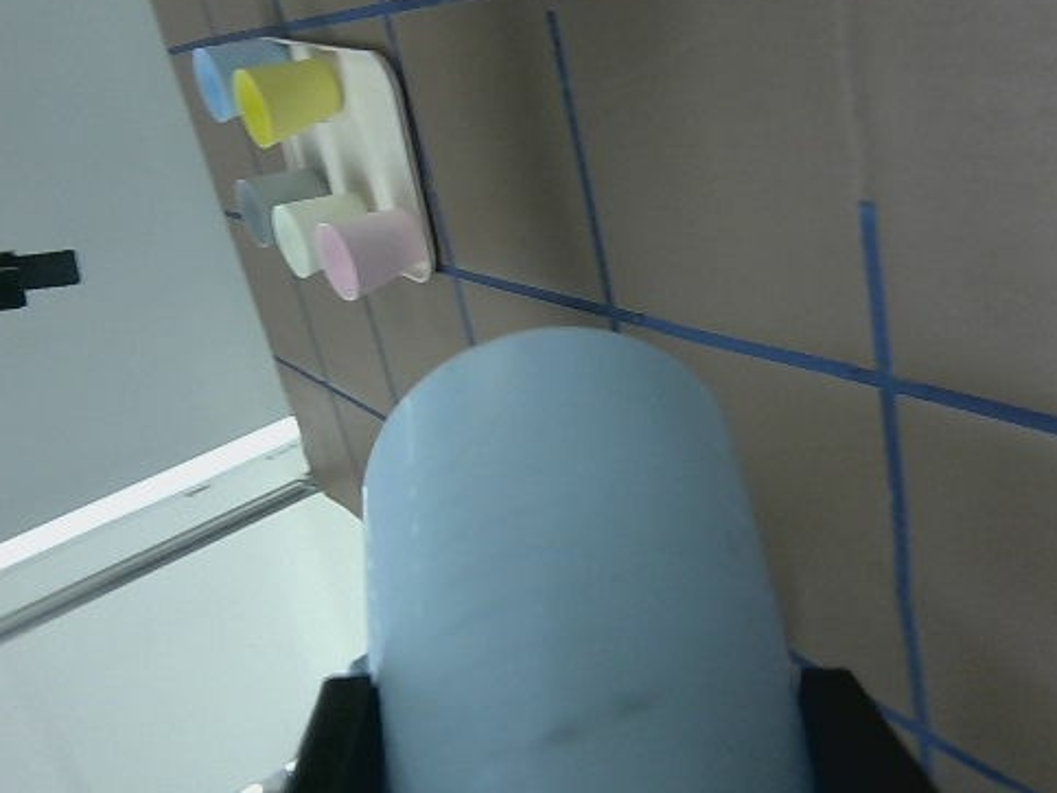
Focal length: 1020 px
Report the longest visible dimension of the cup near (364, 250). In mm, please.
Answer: 99 mm
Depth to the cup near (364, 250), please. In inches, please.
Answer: 36.7 in
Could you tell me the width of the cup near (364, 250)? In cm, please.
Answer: 6.5 cm
